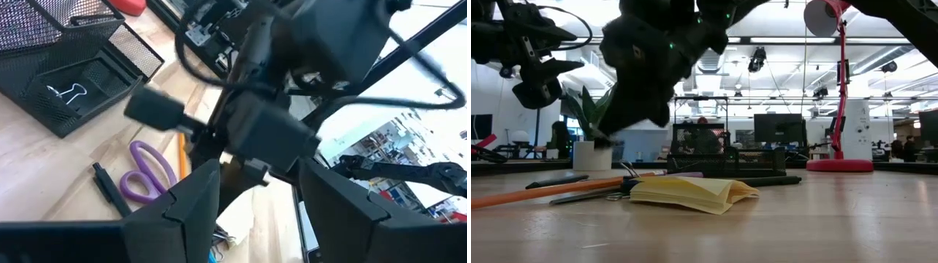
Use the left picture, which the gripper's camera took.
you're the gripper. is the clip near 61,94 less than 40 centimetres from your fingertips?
yes
